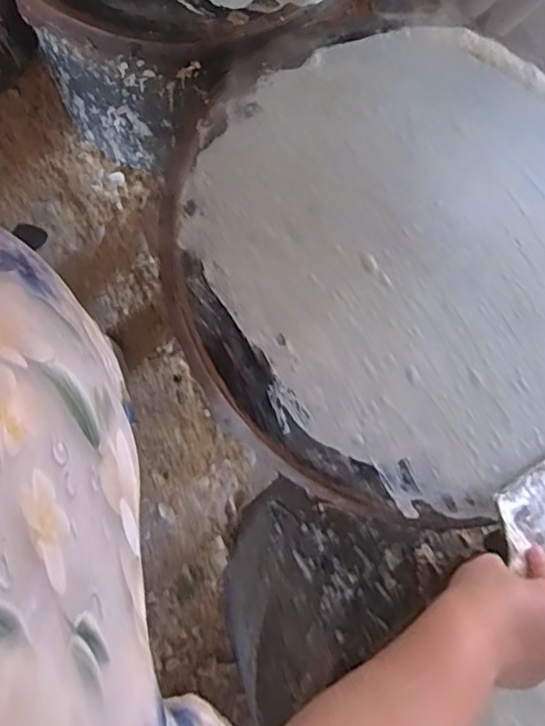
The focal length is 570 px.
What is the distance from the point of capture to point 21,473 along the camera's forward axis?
0.249 metres

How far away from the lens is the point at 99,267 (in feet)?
4.361

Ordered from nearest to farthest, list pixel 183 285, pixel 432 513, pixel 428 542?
pixel 183 285 → pixel 432 513 → pixel 428 542

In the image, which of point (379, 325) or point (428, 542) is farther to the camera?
point (428, 542)

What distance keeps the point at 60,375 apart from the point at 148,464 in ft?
3.628

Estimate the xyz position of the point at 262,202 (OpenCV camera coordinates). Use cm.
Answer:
(-1.3, -19.5, 66.5)

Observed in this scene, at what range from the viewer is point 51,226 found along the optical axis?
4.229 feet

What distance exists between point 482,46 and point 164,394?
0.975m

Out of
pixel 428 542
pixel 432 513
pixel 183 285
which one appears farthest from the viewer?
pixel 428 542

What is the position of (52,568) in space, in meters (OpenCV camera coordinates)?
(-0.088, 0.073, 0.248)

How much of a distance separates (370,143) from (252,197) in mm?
159

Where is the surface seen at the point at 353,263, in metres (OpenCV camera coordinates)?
(0.088, -0.123, 0.672)

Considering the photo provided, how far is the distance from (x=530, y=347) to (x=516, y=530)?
0.588 ft

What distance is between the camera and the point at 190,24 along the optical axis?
0.638m

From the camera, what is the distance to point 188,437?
4.496 ft

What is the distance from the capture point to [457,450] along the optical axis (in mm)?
707

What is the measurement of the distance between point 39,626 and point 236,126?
0.556 m

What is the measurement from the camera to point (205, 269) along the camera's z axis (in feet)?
2.116

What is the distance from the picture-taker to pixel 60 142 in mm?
1266

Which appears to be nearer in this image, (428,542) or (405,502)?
(405,502)

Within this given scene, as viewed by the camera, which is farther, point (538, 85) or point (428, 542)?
point (428, 542)

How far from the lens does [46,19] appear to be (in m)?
0.642

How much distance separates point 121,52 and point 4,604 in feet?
2.309
